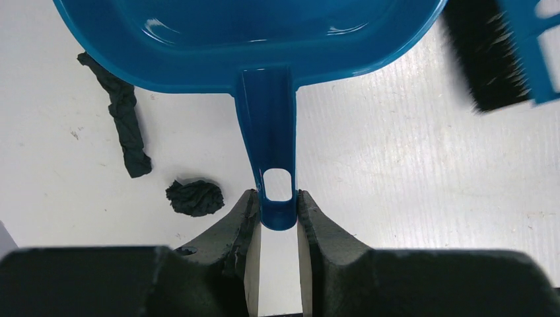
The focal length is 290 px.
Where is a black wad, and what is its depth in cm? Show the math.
Pixel: (195, 197)
Edge pixels: (168, 199), (223, 197)
Size in pixels = sqrt((223 - 168)^2 + (199 - 197)^2) = 55 px
Physical size ≈ 5.1 cm
Depth = focal length * physical size / size in pixels = 290 * 5.1 / 55 = 26.9 cm
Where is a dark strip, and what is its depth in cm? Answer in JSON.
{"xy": [126, 123], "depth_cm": 25.1}
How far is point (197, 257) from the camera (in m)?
0.07
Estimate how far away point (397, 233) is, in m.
0.27
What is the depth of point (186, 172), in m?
0.28
